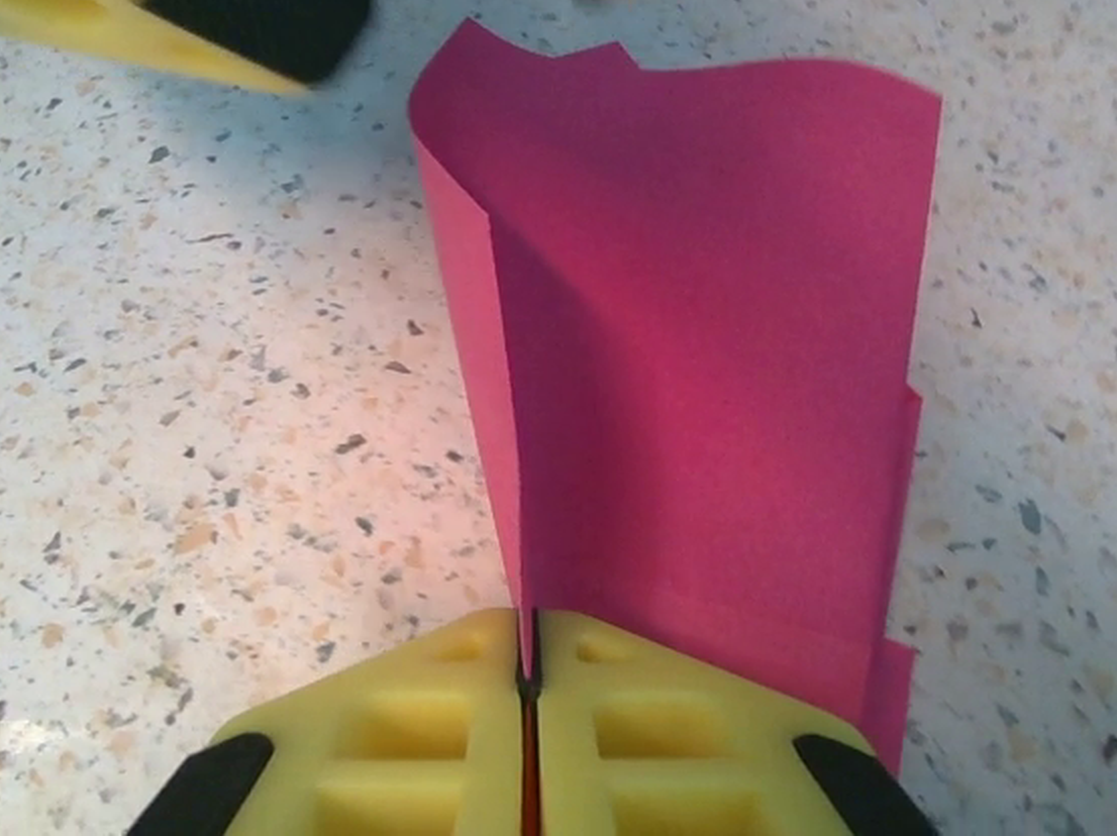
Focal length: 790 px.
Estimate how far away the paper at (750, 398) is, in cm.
12.0
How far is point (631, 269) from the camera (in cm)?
12.7
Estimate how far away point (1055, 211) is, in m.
0.14
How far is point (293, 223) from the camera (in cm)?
13.8
